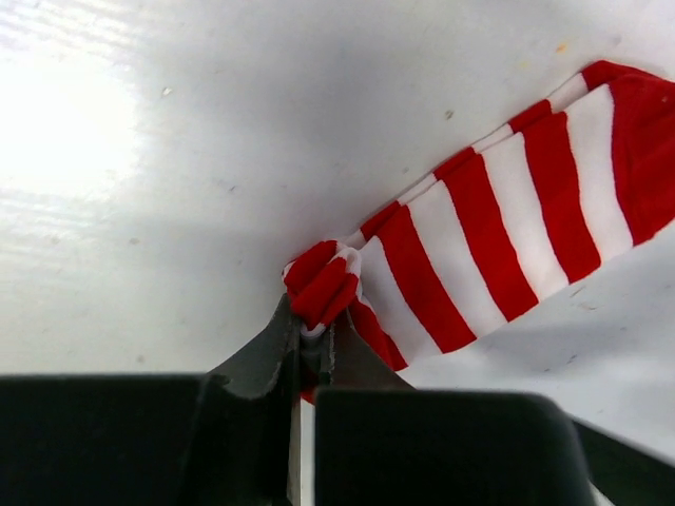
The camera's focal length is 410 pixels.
Compare the point at [177, 465] with the point at [579, 170]: which one is closer to the camera?
Answer: point at [177, 465]
Need to know the nearer one: the striped sock at [475, 254] or the point at [259, 121].
Answer: point at [259, 121]
Who is nearer to the camera, the point at [119, 429] or the point at [293, 18]?
Answer: point at [119, 429]
